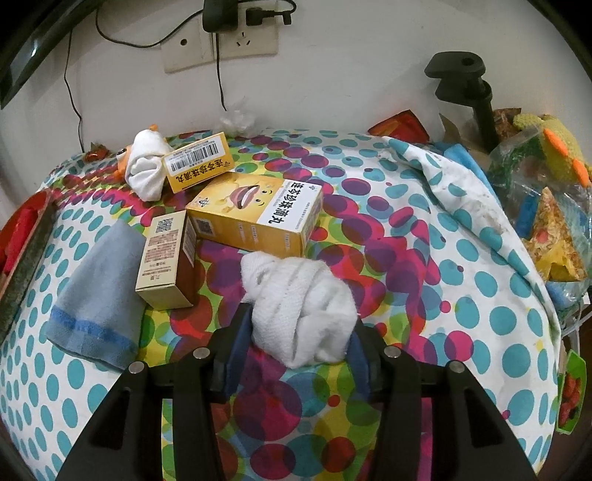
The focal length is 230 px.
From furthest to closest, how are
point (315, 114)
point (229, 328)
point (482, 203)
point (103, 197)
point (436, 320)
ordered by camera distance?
1. point (315, 114)
2. point (103, 197)
3. point (482, 203)
4. point (436, 320)
5. point (229, 328)

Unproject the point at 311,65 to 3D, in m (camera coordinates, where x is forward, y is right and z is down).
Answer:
(0.220, 0.020, -0.236)

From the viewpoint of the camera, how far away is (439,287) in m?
0.13

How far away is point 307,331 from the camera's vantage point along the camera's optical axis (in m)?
0.10

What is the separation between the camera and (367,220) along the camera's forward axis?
0.566 feet

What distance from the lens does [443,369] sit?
0.216 feet

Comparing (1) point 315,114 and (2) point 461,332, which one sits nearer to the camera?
(2) point 461,332

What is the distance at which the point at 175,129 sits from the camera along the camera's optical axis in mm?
296

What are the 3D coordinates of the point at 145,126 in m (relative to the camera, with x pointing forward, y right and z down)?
(0.285, -0.257, -0.214)

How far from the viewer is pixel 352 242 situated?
15.9cm

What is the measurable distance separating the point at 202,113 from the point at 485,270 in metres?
0.39

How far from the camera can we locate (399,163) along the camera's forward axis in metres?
0.23

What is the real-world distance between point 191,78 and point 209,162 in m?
0.22

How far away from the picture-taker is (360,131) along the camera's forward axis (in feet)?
0.94

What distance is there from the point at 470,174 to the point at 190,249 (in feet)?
0.83

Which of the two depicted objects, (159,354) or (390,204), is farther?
(390,204)

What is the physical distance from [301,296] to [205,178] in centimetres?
11.0
